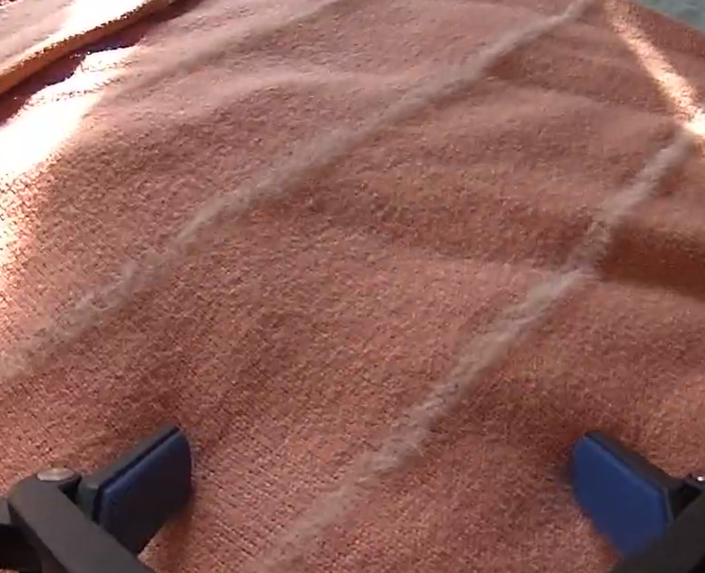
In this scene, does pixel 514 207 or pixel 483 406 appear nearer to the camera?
pixel 483 406

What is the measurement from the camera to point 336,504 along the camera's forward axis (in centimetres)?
13.8

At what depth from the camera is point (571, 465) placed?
0.142 meters

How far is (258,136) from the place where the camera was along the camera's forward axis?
22.6cm

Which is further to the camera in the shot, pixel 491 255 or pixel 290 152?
pixel 290 152

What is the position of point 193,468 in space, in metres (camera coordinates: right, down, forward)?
(-0.036, 0.041, 0.144)

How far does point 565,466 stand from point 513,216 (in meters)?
0.087

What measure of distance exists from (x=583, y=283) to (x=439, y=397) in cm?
5.9

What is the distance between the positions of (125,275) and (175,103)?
0.281 feet

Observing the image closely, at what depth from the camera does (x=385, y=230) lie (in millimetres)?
200

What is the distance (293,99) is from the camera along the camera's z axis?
0.795 ft

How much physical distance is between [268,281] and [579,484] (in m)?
0.097

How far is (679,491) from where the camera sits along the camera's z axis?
0.315 feet

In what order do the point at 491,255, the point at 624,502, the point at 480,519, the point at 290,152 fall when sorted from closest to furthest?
the point at 624,502, the point at 480,519, the point at 491,255, the point at 290,152

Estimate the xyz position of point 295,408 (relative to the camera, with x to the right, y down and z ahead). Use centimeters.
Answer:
(-1.4, 2.9, 15.6)

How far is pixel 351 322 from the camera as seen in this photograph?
0.174 meters

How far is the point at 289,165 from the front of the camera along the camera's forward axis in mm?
218

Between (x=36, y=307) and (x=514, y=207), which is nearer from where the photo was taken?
(x=36, y=307)

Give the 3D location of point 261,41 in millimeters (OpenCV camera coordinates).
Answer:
(-41, -107, 280)

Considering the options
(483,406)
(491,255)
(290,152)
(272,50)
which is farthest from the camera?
(272,50)

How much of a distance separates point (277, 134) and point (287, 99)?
0.022m

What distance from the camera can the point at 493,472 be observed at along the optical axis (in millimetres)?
143
